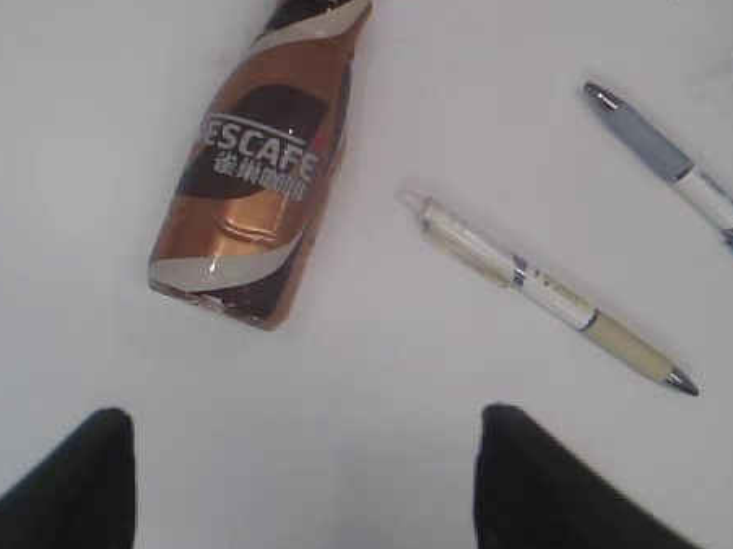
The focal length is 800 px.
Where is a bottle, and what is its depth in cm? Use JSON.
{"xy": [236, 236], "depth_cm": 28.7}
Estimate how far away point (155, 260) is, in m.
0.298
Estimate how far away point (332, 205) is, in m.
0.350
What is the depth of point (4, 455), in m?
0.342
